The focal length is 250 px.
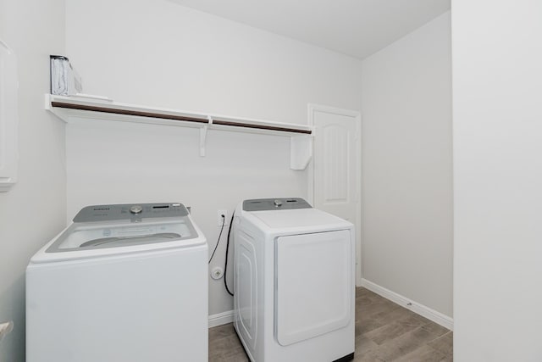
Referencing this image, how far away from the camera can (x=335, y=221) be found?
1.74 metres

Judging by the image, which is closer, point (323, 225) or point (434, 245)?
point (323, 225)

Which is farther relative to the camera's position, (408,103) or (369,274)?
(369,274)

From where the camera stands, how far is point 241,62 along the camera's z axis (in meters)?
2.27

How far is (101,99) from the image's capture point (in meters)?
1.46

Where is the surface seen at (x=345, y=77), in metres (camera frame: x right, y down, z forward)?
(0.86, -1.19, 2.86)

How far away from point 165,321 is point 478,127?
1.74m

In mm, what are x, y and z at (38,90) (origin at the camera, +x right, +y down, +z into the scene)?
(-1196, -466, 1273)

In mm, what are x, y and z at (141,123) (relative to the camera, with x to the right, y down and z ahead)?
(-989, -441, 1896)

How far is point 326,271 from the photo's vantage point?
1606 millimetres

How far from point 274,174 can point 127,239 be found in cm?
140

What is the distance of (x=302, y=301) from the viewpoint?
153 centimetres

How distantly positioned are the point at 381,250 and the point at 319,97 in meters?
1.82

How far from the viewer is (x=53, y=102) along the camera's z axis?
1383mm

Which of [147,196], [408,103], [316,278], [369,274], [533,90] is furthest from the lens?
[369,274]

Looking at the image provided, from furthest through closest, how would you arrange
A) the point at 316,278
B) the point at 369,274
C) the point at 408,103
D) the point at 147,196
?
the point at 369,274 → the point at 408,103 → the point at 147,196 → the point at 316,278

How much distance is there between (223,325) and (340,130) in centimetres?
229

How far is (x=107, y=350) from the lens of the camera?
3.34 feet

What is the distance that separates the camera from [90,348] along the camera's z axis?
3.26 feet

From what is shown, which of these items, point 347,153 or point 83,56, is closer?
point 83,56

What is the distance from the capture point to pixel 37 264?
93 cm

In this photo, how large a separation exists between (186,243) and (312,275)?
829 mm

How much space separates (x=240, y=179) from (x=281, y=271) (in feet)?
3.35
